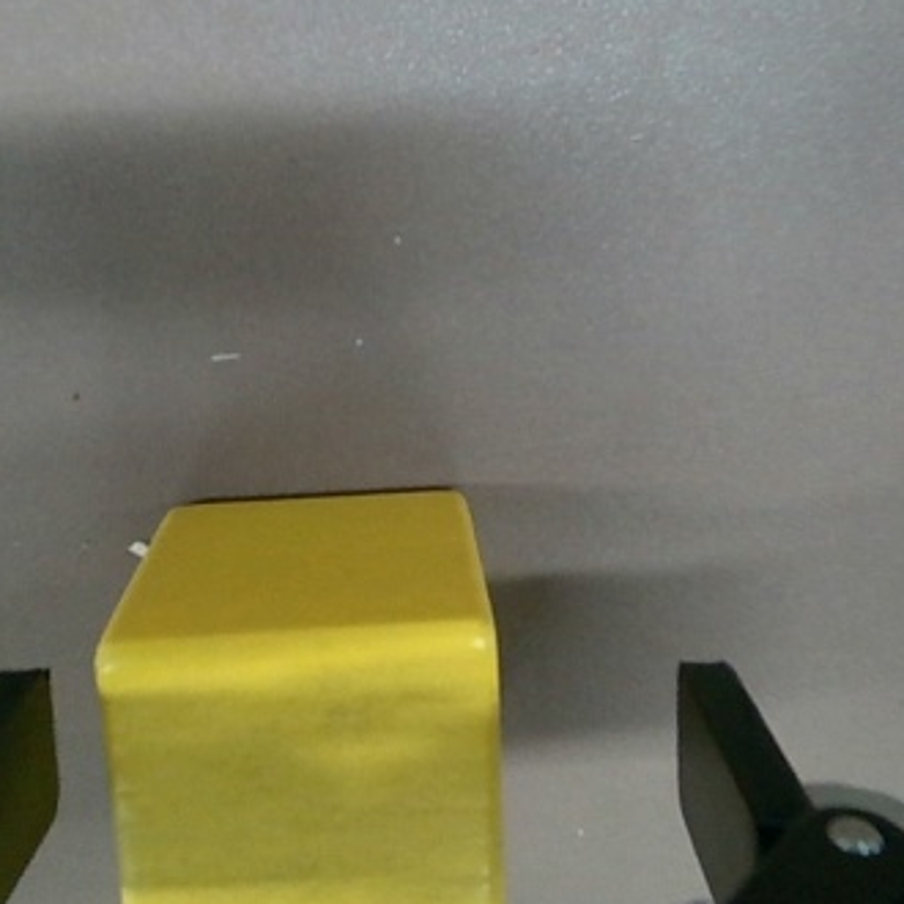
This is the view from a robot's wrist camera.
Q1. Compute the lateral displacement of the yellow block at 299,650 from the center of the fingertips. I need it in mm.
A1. 8 mm left

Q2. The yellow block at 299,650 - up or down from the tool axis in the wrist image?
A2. up

